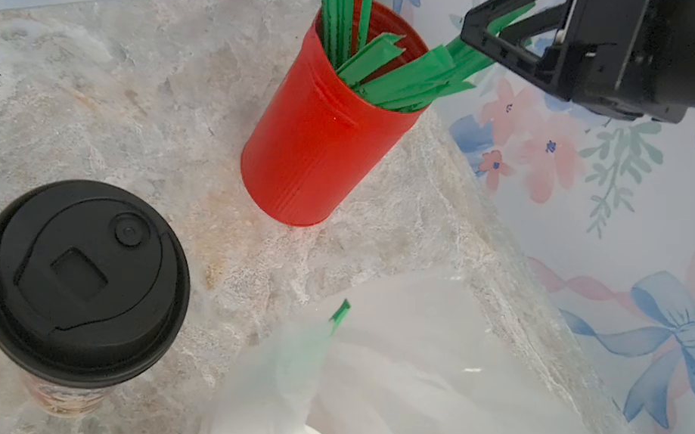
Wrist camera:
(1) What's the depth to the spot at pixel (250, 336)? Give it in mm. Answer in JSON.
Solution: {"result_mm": 408}
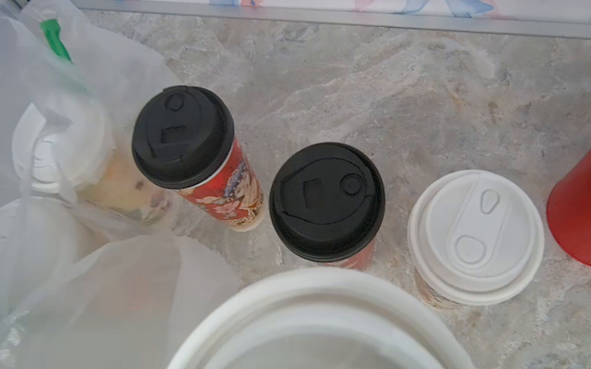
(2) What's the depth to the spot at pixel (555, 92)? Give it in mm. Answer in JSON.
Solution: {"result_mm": 484}
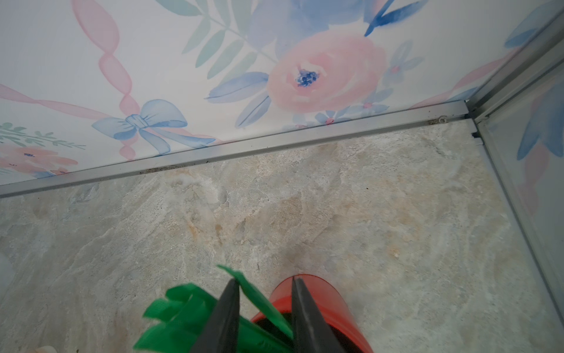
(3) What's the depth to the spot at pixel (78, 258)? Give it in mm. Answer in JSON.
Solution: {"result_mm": 340}
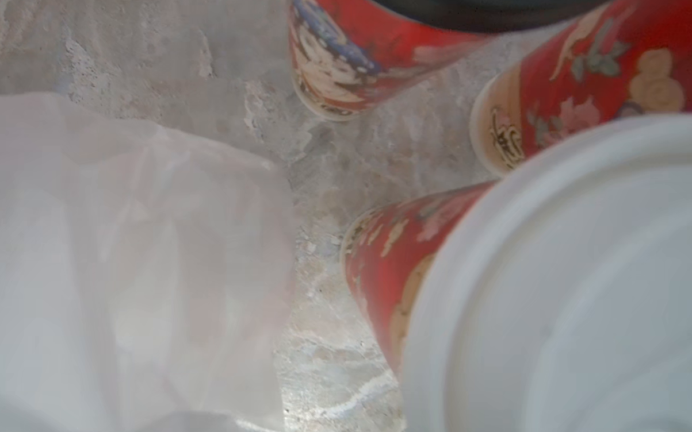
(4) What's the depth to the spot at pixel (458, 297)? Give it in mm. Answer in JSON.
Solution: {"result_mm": 76}
